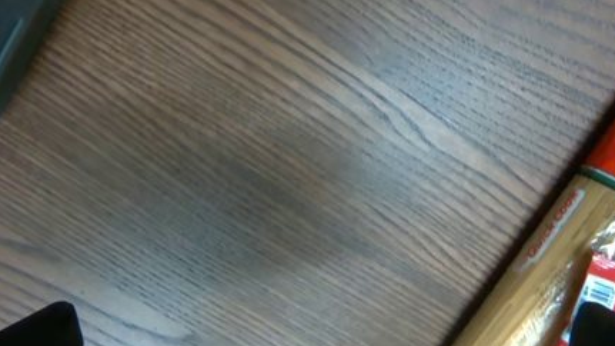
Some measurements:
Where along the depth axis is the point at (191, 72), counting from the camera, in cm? 22.5
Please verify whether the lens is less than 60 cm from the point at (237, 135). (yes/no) Yes
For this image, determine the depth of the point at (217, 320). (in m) 0.249
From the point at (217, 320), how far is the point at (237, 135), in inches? 3.9
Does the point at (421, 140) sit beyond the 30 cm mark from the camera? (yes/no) No
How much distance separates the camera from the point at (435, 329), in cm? 25.2
